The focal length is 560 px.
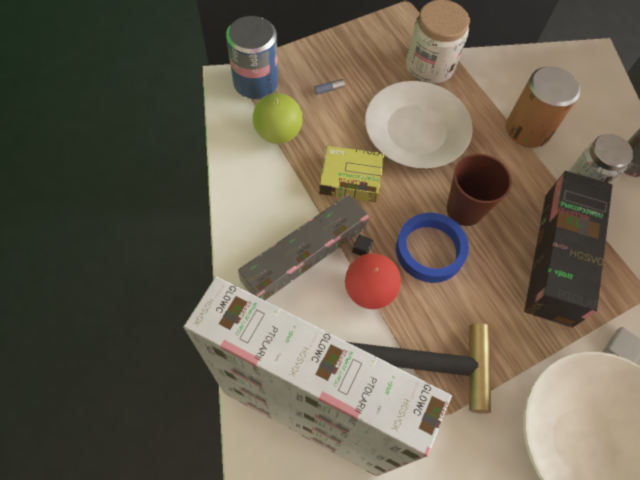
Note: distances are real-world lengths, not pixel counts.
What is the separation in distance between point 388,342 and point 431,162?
0.287 m

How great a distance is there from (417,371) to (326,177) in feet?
0.990

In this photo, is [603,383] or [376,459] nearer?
[376,459]

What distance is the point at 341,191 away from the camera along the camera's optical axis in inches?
32.30

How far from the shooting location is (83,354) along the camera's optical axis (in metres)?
1.637

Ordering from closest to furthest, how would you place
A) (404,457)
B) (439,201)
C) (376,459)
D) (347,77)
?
1. (404,457)
2. (376,459)
3. (439,201)
4. (347,77)

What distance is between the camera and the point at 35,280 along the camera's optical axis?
173.0 cm

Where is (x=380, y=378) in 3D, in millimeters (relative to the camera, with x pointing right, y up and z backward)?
(47, -108, -436)

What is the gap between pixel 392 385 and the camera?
1.424 ft

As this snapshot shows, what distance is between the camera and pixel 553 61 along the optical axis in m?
0.976

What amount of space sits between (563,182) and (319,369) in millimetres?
516

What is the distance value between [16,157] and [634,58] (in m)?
2.368

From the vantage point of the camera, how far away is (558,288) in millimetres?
709

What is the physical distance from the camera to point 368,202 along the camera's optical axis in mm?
835

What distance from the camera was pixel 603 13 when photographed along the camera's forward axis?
7.681ft

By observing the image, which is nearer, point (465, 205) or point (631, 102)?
point (465, 205)

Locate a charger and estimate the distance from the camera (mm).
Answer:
(624, 345), 738 mm

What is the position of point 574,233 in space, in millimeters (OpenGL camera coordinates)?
(339, 9, -745)
